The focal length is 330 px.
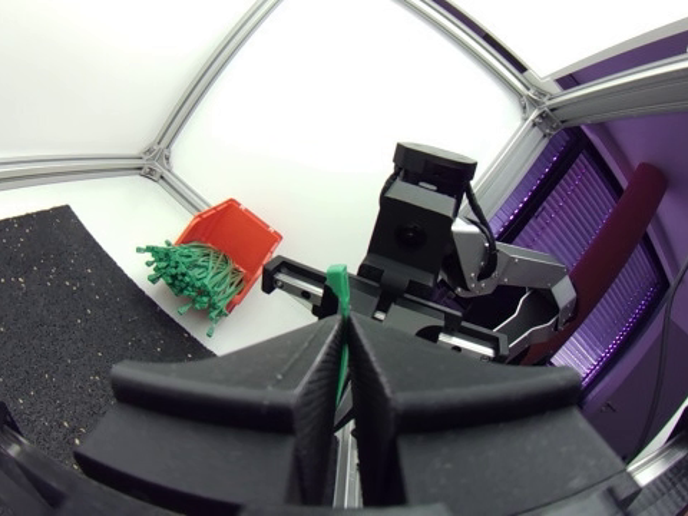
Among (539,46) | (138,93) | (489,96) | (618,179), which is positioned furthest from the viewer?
(618,179)

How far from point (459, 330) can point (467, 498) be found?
170mm

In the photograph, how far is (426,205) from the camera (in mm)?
176

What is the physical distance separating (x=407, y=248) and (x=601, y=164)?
120.54 inches

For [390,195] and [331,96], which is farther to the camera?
[331,96]

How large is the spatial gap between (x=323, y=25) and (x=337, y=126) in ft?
0.898

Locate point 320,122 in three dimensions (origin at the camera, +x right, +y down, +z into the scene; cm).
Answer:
(-5.6, -31.8, 71.7)

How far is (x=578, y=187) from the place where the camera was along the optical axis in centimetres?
223.8

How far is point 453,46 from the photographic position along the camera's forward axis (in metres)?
0.645

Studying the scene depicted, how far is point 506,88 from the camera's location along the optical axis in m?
0.663

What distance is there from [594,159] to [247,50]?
2859 millimetres

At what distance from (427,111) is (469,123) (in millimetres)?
108

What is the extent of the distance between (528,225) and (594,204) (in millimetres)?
774

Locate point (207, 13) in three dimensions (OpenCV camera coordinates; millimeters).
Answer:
(-304, -528, 515)

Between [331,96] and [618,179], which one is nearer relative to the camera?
[331,96]

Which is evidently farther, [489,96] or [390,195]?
[489,96]

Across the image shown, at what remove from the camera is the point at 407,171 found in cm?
22.1

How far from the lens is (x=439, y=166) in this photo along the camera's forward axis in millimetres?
217

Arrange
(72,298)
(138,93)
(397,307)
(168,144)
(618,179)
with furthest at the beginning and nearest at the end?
(618,179) > (168,144) > (138,93) > (72,298) > (397,307)

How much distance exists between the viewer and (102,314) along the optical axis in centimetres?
32.8

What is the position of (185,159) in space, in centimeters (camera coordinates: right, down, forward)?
(-41.9, -25.2, 75.6)

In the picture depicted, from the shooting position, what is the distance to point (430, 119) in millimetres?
700

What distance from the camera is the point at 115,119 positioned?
1.722 feet
